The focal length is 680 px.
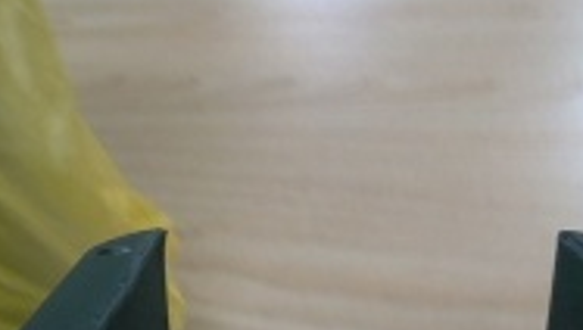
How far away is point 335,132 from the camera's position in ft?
0.888

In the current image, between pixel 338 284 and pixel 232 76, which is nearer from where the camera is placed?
pixel 338 284

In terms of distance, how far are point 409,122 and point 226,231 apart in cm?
8.4

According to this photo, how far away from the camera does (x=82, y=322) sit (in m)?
0.076

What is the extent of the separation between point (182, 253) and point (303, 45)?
137 millimetres

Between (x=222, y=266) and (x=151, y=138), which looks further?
(x=151, y=138)

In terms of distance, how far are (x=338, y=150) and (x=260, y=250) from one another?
0.055 m

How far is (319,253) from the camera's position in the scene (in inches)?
8.70

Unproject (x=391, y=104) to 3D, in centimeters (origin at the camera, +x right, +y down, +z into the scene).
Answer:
(4.1, -2.4, 27.8)

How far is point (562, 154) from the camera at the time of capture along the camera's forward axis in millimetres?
232

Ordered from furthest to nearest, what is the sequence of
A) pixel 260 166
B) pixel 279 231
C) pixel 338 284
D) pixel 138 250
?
pixel 260 166 → pixel 279 231 → pixel 338 284 → pixel 138 250

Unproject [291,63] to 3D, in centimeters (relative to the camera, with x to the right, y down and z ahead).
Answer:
(0.0, -4.6, 32.0)

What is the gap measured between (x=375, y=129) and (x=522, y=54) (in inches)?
2.86

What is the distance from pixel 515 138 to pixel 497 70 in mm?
46

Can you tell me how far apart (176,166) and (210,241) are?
0.051 m

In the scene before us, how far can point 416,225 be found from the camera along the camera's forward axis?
8.71 inches

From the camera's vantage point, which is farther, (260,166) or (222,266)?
(260,166)

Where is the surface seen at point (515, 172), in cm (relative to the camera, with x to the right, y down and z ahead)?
(7.7, 0.3, 23.0)

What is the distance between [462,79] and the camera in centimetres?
28.1

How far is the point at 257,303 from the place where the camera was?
0.689 ft

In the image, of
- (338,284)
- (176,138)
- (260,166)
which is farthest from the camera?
(176,138)

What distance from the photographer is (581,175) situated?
222 mm

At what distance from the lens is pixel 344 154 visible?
259 mm
